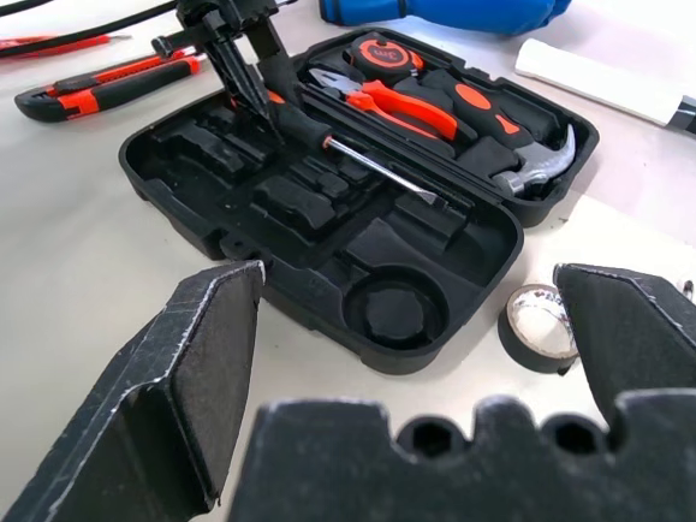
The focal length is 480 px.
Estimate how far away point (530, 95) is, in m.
0.389
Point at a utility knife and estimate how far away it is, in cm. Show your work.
Location: (114, 85)
Opposite edges: (104, 69), (115, 106)
Size in the image = sqrt((115 - 104)^2 + (106 - 69)^2) = 39 px
Actual size ≈ 2.9 cm
Depth = focal length * actual size / size in the image = 480 * 2.9 / 39 = 35.7 cm
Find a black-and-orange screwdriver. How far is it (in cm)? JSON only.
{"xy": [304, 124], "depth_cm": 32.2}
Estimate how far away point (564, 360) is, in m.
0.245
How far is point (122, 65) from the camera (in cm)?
37.0
